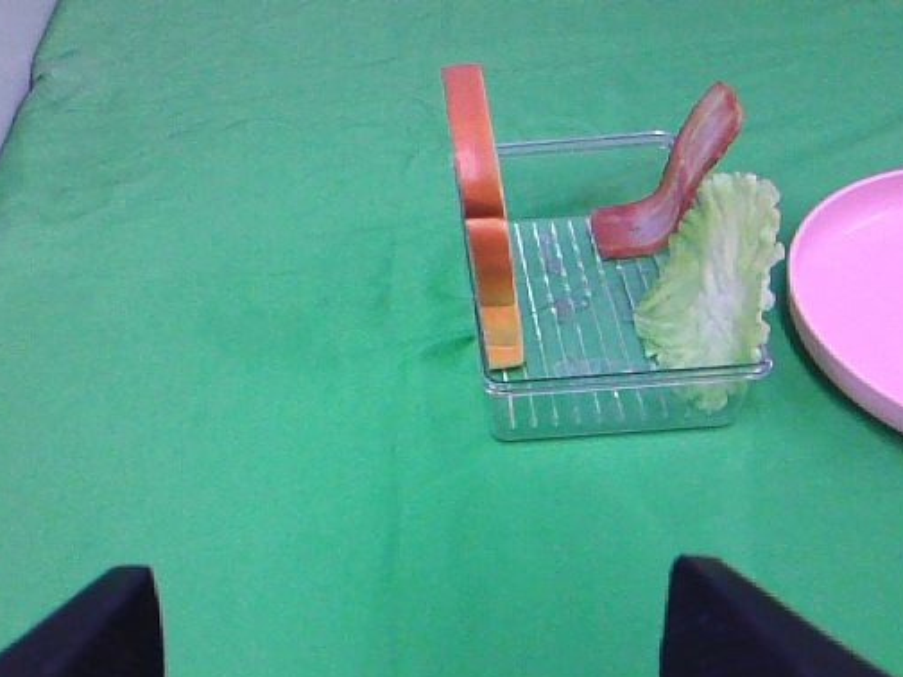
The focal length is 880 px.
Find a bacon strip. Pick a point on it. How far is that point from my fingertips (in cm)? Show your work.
Where the fingertips would meet: pixel (408, 622), depth ≈ 12.1 cm
Bacon strip: pixel (672, 171), depth ≈ 51.4 cm
Forward = object depth - fingertip depth = 51.4 - 12.1 = 39.3 cm
Right of the fingertips ≈ 15.3 cm
Down from the fingertips ≈ -15.9 cm
Distance = √(forward² + right² + down²) = √(39.3² + 15.3² + (-15.9)²) = 45.1 cm
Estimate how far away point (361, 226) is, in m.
0.560
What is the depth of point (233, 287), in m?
0.528
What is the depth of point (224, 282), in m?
0.532
